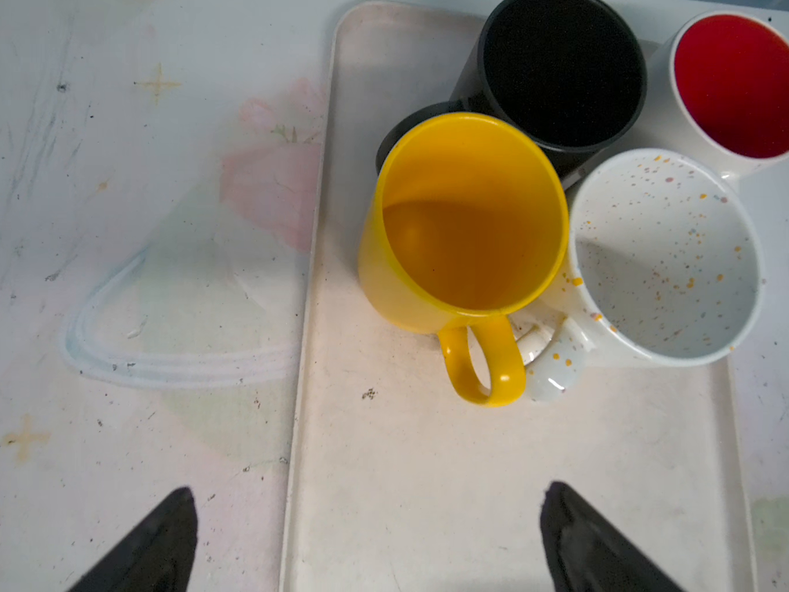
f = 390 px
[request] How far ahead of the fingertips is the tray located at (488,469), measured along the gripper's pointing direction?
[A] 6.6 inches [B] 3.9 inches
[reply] B
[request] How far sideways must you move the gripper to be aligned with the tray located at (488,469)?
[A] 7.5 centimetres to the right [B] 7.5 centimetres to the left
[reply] A
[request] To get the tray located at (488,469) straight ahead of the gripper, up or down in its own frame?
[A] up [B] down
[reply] B
